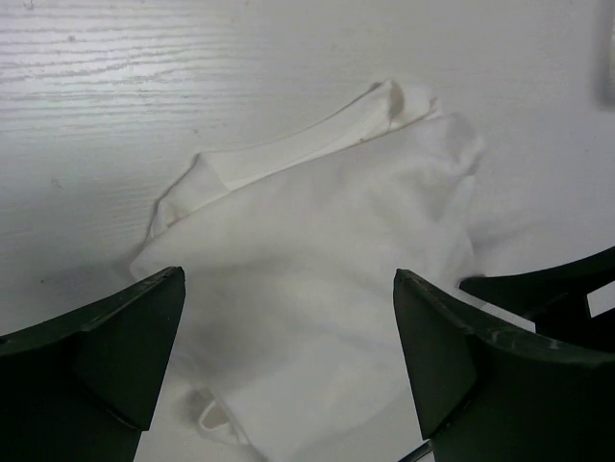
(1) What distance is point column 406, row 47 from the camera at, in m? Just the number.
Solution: 0.29
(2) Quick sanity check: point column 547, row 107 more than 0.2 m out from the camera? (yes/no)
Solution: Yes
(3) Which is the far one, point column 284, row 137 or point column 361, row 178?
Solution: point column 361, row 178
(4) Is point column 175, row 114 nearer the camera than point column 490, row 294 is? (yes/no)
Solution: Yes
